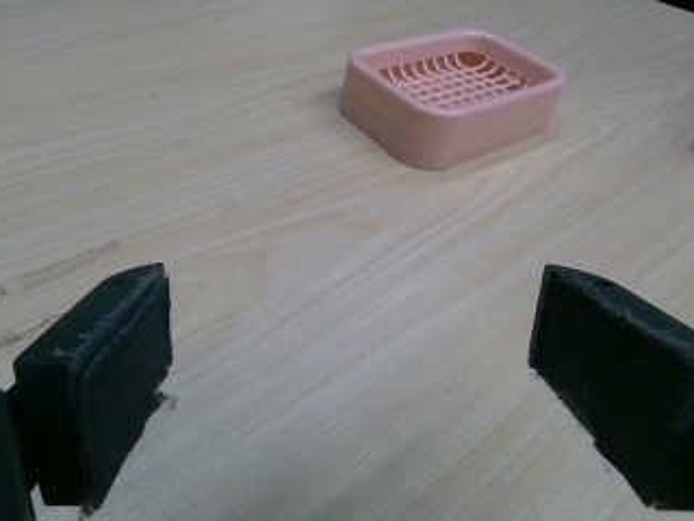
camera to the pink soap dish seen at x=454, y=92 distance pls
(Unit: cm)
29.6 centimeters.
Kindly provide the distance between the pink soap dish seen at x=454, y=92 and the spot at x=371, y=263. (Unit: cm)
14.7 centimeters.
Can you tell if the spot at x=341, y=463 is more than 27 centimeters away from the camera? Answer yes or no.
No.
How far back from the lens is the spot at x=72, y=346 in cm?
6.2 centimeters.
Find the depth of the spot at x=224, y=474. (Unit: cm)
14.0 centimeters.
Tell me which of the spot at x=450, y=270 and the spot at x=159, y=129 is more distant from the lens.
The spot at x=159, y=129.
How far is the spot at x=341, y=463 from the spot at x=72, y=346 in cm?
10.7 centimeters.
